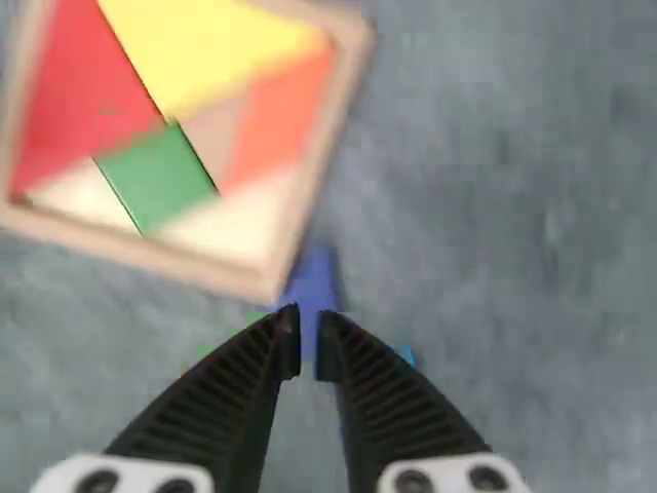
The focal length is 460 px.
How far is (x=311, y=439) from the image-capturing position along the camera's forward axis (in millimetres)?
221

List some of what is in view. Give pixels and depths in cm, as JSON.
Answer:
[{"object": "tray", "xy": [323, 122], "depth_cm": 17.8}]

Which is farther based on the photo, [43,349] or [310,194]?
[43,349]

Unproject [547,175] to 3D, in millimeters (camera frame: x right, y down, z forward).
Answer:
(93, -27, 195)

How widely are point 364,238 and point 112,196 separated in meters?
0.105

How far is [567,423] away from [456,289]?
8.9cm

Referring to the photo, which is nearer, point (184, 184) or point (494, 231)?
point (184, 184)

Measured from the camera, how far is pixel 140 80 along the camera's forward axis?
0.171m

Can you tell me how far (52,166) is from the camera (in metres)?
0.179

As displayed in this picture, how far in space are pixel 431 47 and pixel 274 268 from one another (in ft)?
0.350

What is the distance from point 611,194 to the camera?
0.198 metres

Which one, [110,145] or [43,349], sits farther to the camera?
[43,349]

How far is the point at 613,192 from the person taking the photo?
0.648 feet

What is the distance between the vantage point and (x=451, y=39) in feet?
0.594

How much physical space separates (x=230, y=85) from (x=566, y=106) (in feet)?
0.437

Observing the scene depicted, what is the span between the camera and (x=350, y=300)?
206 millimetres

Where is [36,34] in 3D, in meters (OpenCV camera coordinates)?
(-0.104, -0.075, 0.168)

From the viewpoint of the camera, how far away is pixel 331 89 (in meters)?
0.176
